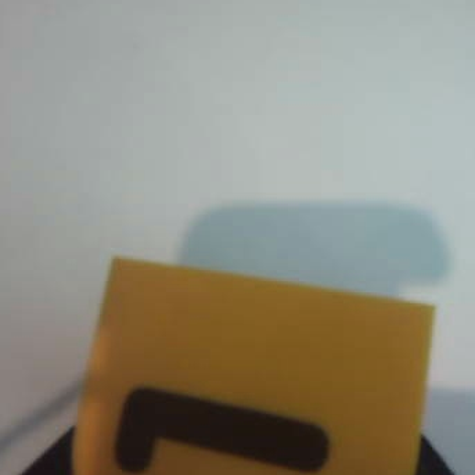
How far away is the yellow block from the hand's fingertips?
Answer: ~0.4 in.
